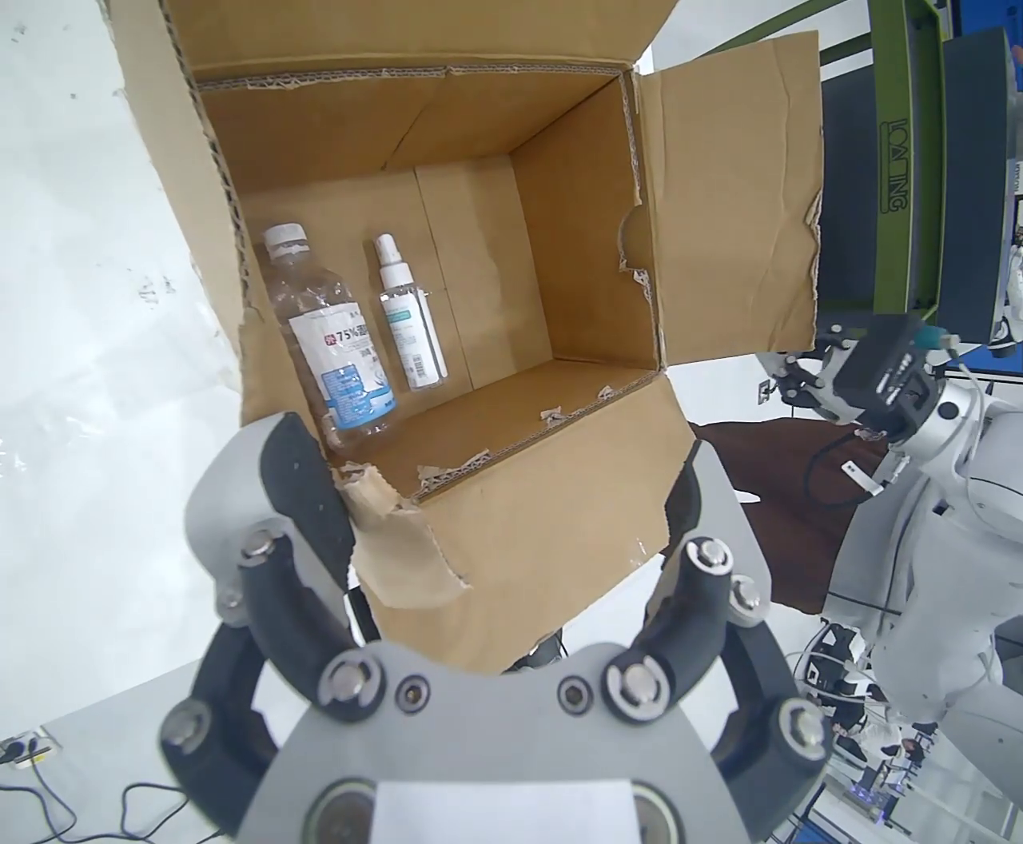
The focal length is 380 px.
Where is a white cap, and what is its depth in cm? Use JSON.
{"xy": [285, 232], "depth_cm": 27.0}
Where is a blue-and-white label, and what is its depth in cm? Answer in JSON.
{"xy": [336, 341], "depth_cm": 27.8}
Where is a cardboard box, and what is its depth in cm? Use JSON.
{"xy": [595, 227], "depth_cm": 33.9}
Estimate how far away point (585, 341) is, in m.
0.404
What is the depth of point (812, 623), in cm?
339.2
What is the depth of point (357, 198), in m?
0.321
